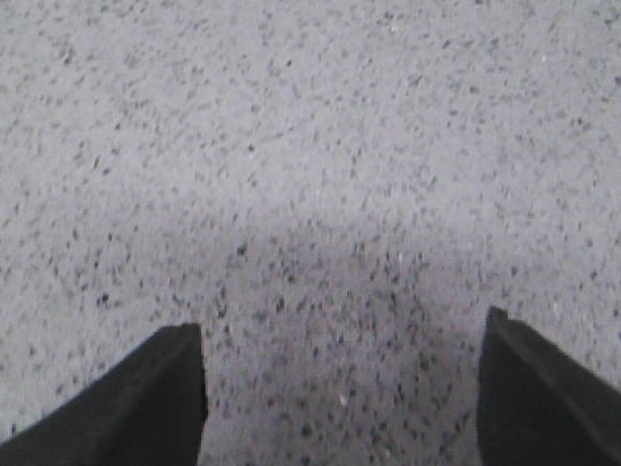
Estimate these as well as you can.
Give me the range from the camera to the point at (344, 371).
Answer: Approx. 180 mm.
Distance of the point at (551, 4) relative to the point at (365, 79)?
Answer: Approx. 71 mm.
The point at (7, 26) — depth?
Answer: Approx. 210 mm.
